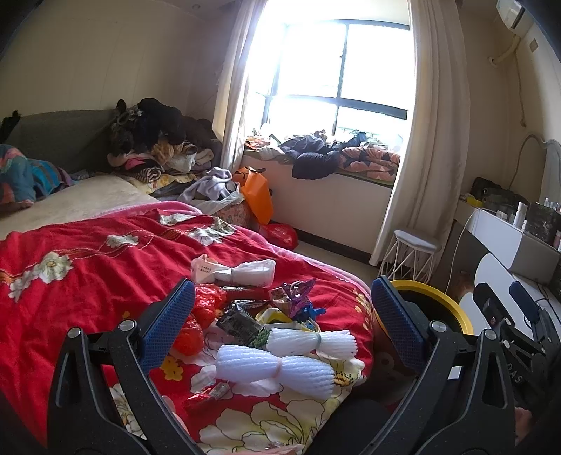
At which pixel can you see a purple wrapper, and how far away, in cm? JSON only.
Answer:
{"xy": [298, 298], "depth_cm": 31.1}

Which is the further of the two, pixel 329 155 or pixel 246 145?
pixel 246 145

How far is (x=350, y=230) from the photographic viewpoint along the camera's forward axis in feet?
5.50

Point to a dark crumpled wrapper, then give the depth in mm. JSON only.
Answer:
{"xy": [240, 323], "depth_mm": 283}

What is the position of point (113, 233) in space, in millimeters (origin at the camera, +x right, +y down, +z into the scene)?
(-476, 32, 481)

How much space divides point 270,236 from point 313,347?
4.735 feet

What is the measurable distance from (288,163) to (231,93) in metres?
0.88

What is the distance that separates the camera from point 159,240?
1.662 ft

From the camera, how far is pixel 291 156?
177.8 centimetres

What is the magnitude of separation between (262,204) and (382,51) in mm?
2228

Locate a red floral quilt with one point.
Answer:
[87, 280]

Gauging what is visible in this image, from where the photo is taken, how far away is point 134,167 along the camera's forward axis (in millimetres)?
1392

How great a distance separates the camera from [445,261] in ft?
4.06

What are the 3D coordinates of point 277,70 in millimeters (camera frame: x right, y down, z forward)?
(-33, -1989, 2317)

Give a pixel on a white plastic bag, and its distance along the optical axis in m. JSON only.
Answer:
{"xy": [241, 271], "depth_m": 0.390}

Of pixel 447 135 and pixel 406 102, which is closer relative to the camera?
pixel 447 135

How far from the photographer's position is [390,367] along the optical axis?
31.0 centimetres

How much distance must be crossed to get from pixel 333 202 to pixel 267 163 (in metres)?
0.69

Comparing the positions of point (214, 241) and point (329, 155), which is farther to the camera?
point (329, 155)

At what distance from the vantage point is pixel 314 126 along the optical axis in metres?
2.29

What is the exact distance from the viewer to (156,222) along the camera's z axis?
2.000ft
